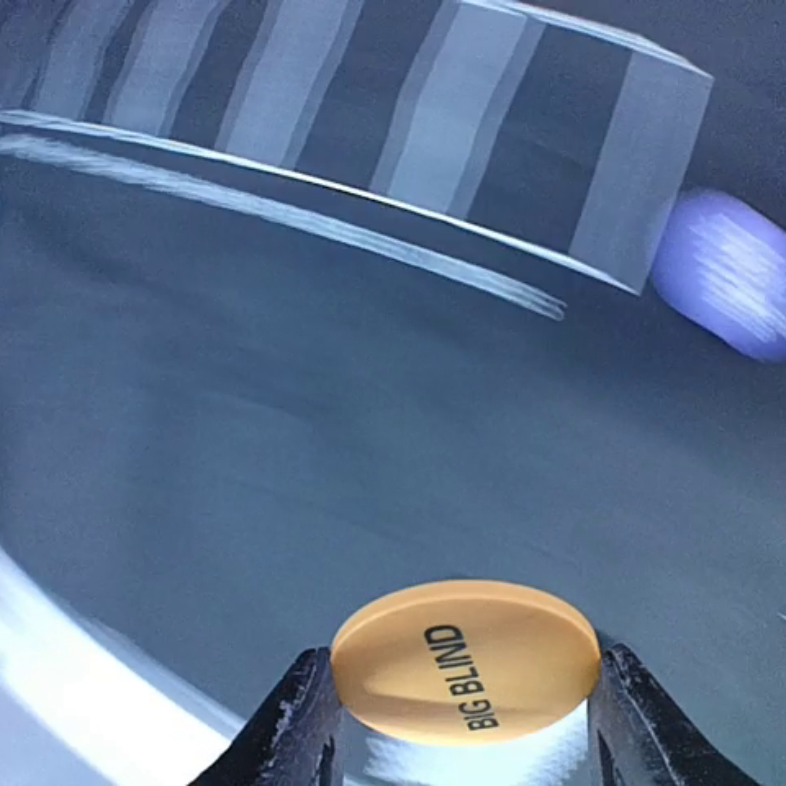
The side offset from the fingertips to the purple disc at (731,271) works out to 9.4 centimeters to the right.
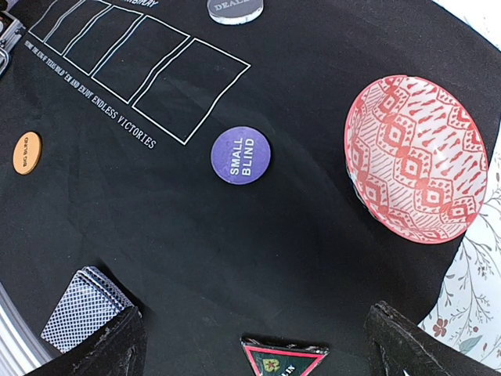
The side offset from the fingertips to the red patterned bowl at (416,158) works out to 13.4 centimeters to the right.
